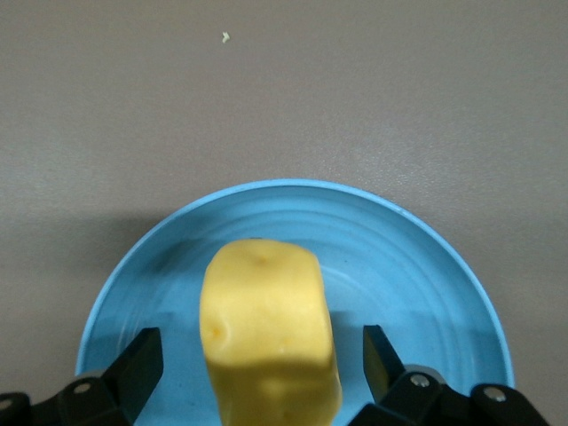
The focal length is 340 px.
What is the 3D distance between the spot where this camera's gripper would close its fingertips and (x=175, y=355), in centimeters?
4.7

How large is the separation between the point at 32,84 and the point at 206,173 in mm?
106

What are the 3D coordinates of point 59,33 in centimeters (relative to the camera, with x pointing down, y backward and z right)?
(-9.7, -18.2, -12.2)

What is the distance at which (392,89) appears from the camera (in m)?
0.177

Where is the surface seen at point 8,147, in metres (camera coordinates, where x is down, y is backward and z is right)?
(-0.036, -0.182, -0.149)

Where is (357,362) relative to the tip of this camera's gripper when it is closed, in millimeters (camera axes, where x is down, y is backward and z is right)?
(15, -9, 47)

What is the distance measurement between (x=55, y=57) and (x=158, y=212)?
101 mm

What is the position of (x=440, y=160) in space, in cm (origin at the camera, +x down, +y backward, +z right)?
(-2.8, -17.6, 8.0)

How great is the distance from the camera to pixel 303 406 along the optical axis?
127 millimetres

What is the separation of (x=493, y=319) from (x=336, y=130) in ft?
0.375

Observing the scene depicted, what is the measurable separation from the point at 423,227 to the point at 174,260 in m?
0.119

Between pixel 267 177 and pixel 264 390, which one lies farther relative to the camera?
pixel 267 177

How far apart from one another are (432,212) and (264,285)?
0.326 ft

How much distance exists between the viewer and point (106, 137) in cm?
18.1

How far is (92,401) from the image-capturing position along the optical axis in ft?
0.328

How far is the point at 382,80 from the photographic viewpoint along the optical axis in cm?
17.8

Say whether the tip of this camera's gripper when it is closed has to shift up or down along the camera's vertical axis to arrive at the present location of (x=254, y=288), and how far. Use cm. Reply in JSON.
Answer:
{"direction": "up", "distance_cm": 3.2}

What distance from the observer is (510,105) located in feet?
0.577

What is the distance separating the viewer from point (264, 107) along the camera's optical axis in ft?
0.587

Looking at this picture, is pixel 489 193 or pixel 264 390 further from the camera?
pixel 489 193

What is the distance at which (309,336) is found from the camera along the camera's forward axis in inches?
5.01

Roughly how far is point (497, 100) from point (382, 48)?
6.6cm

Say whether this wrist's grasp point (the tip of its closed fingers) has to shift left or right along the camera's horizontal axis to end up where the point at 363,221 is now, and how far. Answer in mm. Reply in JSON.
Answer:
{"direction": "right", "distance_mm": 48}

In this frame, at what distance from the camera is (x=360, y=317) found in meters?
0.172
